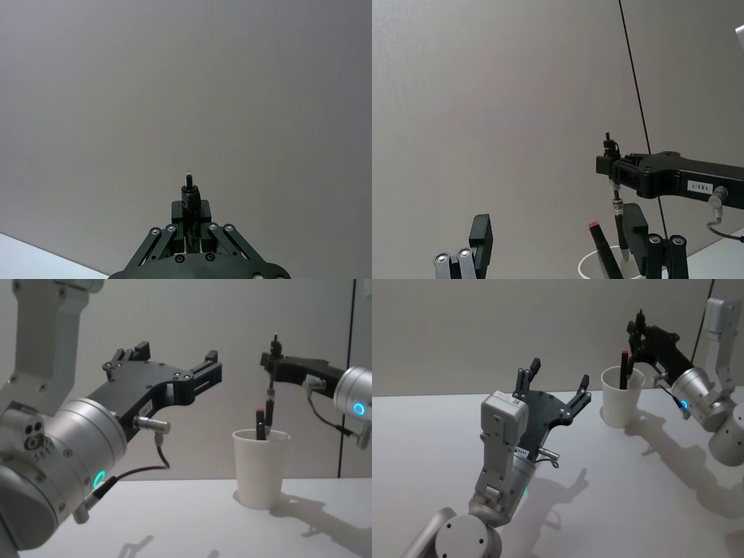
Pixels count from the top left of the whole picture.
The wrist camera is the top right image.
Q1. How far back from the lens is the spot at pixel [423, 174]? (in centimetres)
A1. 38.4 cm.

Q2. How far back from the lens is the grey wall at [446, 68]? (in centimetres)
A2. 39.8 cm.

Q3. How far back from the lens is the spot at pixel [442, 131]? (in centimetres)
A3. 39.5 cm.

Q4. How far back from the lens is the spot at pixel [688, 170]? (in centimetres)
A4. 29.4 cm.

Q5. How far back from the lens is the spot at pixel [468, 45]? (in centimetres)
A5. 41.1 cm.

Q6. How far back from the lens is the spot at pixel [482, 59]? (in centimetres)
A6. 41.9 cm.

